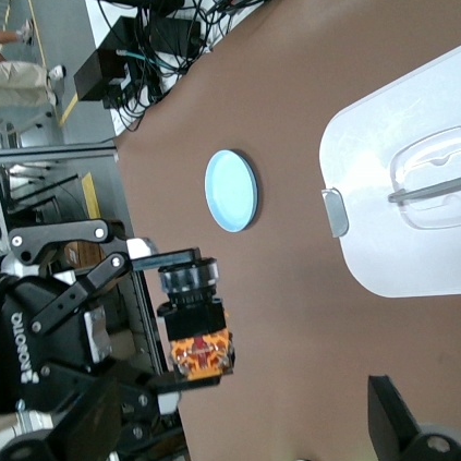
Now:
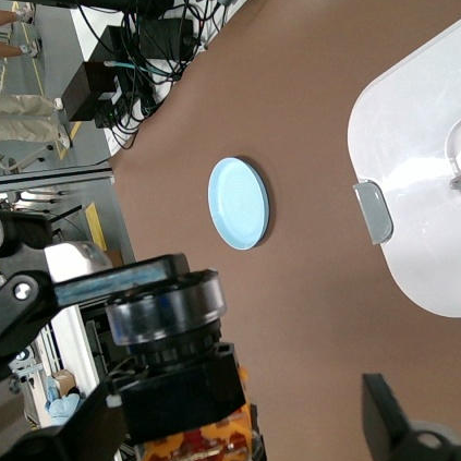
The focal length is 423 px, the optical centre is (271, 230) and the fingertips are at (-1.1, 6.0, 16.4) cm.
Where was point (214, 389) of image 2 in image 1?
[210, 318]
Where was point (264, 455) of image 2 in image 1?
[233, 354]
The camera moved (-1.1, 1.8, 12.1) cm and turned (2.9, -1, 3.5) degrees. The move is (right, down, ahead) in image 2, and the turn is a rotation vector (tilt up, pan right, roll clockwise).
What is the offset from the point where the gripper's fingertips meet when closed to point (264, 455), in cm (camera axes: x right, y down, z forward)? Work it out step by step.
In image 1: (233, 354)
Lens distortion: small
Without the rotation = (233, 354) rotated by (-2.9, 1, -3.5) degrees = (248, 379)
Shift in y = 379 - 455 = -76 px
Pixels from centre = 379 - 230 = 149 px
Depth = (focal length · move down - pixels from centre · move ahead) / shift = (423 · 1.8 - 149 · 12.1) / (-76) = (761.4 - 1802.9) / (-76) = -1041.5 / (-76) = 13.7 cm
Right of the camera = (x - centre x) · depth / focal length = (264 - 271) · 13.7 / 423 = -0.2 cm
Down from the camera = (y - centre y) · depth / focal length = (455 - 230) · 13.7 / 423 = 7.3 cm
Offset = (right, down, depth) - fingertips = (-0.2, 7.3, 13.7) - (-1.1, 6.0, 16.4) = (0.9, 1.3, -2.7) cm
Between the fingers? maybe
